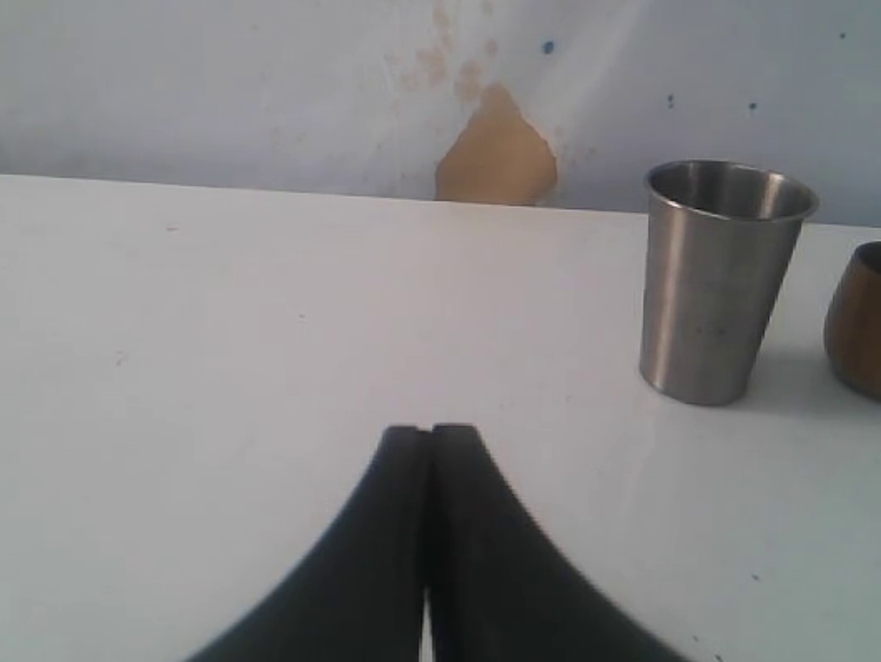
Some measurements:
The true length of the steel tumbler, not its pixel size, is 14.4 cm.
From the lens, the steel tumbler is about 43.7 cm away.
